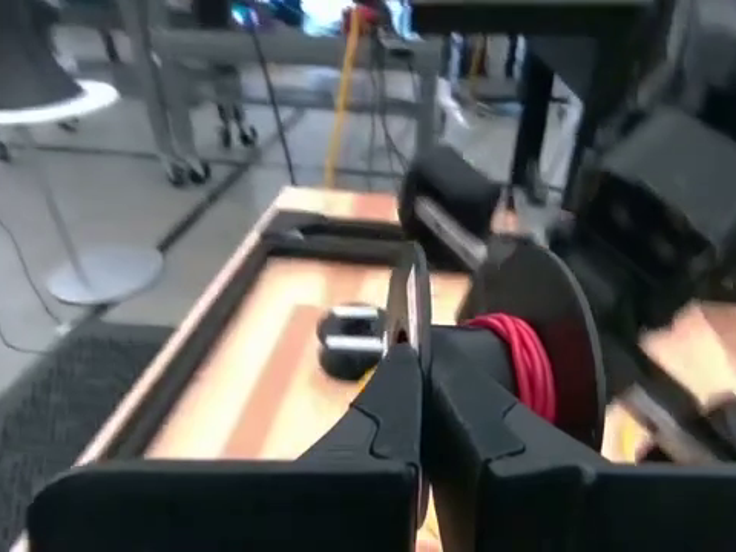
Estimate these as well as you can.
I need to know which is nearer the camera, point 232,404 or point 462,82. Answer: point 232,404
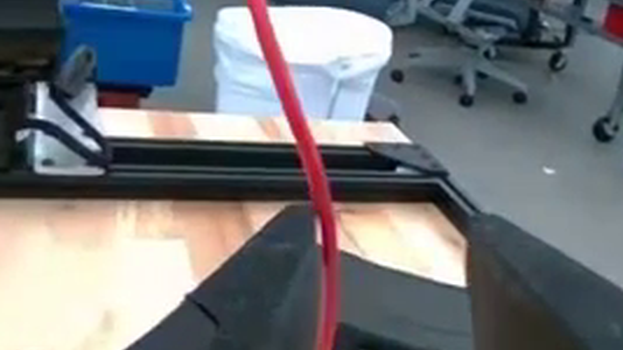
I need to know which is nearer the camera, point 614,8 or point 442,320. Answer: point 442,320
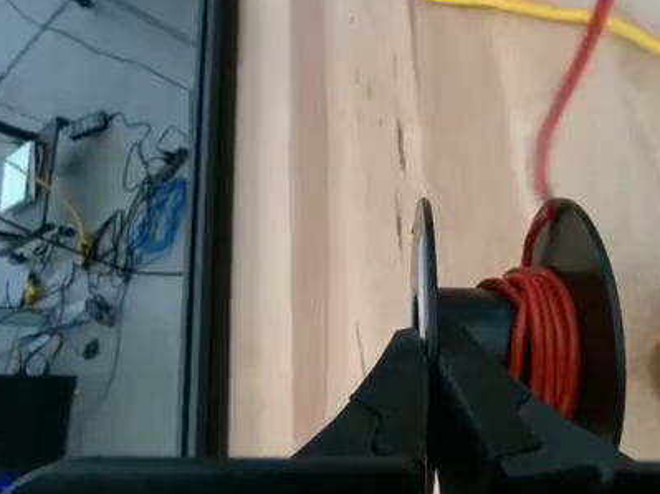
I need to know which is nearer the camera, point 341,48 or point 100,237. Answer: point 341,48
